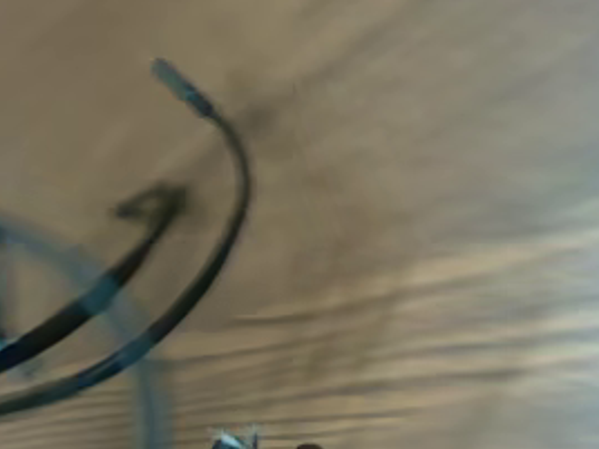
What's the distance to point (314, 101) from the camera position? Maybe 30.6 centimeters.
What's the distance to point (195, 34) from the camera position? Maybe 36.2 centimeters.
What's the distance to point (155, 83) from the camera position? Maybe 37.8 centimeters.
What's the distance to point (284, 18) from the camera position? Maybe 32.2 centimeters.
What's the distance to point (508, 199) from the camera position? Maybe 24.6 centimeters.
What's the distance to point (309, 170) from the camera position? Maybe 30.4 centimeters.
